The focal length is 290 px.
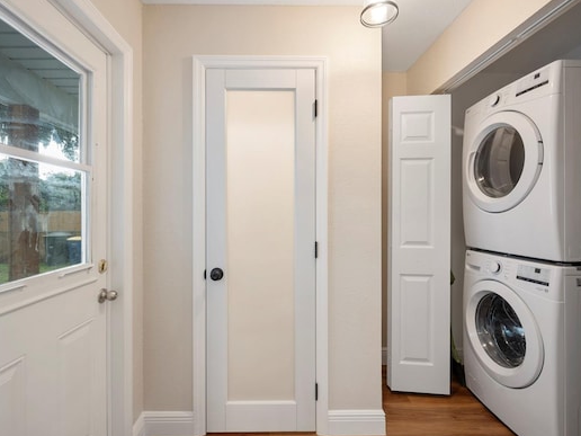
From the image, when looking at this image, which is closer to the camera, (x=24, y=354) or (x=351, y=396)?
(x=24, y=354)

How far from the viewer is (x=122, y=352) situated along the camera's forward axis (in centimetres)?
138

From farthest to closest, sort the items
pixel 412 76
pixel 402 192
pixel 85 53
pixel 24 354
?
pixel 412 76
pixel 402 192
pixel 85 53
pixel 24 354

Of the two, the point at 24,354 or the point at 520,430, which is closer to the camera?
the point at 24,354

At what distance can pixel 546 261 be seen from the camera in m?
1.52

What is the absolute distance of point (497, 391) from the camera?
1755 mm

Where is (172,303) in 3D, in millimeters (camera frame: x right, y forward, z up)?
(-669, 1615, -486)

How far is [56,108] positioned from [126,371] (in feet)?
4.01

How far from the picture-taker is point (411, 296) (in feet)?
6.62

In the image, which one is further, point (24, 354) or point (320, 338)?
point (320, 338)

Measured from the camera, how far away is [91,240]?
4.12 feet

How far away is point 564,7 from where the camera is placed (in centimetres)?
125

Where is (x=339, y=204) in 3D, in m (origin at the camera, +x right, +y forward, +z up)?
(0.28, 1.65, 0.08)

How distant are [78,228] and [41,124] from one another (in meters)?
0.43

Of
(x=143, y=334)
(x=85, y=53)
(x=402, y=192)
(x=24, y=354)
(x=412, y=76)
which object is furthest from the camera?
(x=412, y=76)

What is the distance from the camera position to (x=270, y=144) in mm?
1649

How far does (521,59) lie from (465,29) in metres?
0.69

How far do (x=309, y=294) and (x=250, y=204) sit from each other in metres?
0.61

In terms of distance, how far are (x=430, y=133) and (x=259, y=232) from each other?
135cm

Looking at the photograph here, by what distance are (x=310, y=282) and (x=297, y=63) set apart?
4.04ft

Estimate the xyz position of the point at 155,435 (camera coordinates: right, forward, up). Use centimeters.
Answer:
(-76, 159, -122)

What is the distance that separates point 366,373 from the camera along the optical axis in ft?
5.41

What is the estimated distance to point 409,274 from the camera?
79.4 inches
